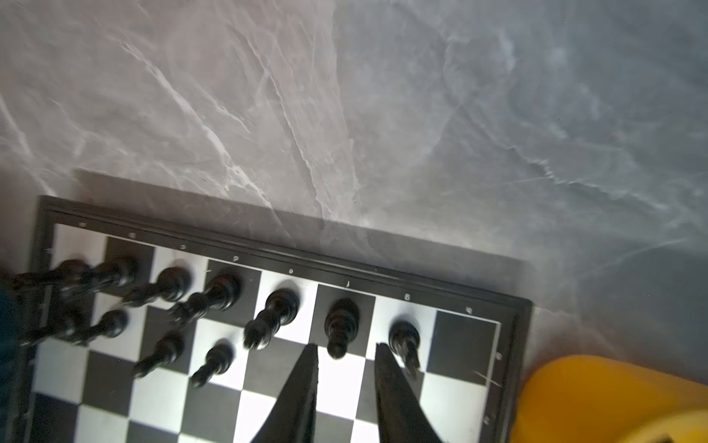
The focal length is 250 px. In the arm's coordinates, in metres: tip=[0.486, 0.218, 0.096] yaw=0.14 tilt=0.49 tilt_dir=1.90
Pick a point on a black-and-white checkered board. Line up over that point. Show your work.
Black-and-white checkered board: pixel (92, 405)
Where the gripper would land: (351, 309)
Offset right in the picture ≈ -0.171 m
Offset up in the picture ≈ -0.065 m
Picture right, in the arm's axes = (cos(yaw), sin(yaw)) = (cos(0.14), sin(0.14)) = (0.990, 0.140)
Picture up, in the arm's axes = (-sin(yaw), cos(yaw)) = (-0.140, 0.990)
Move = offset right · picture right + offset up · picture up = -0.171 · (0.990, 0.140) + (-0.065) · (-0.140, 0.990) = (-0.160, -0.088) m
New position = tip + move = (0.486, 0.218) + (-0.160, -0.088) = (0.326, 0.130) m
Distance to move = √((-0.160)² + (-0.088)²) = 0.183 m
Already lined up (within 0.02 m)? 0.183 ≥ 0.02, so no
